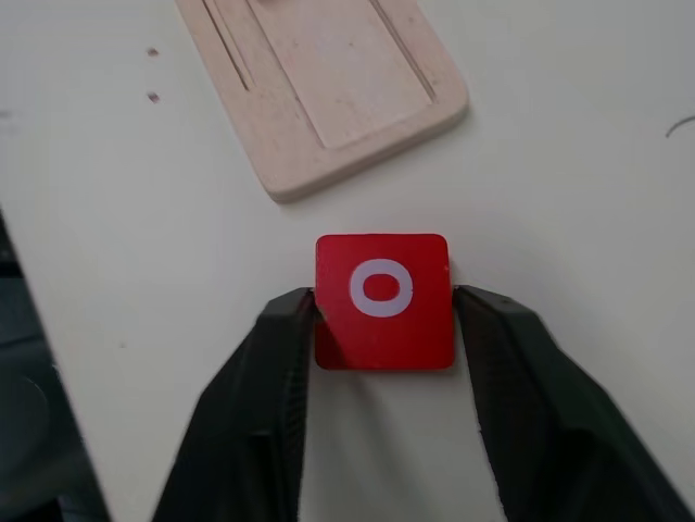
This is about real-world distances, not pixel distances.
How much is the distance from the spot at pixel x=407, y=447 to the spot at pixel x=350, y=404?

about 1.7cm

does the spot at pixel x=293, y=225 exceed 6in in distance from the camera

no

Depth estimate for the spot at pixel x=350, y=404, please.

about 10.2cm

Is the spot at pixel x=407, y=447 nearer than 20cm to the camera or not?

yes

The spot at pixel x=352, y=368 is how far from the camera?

about 9.8cm

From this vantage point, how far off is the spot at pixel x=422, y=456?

about 9.9cm

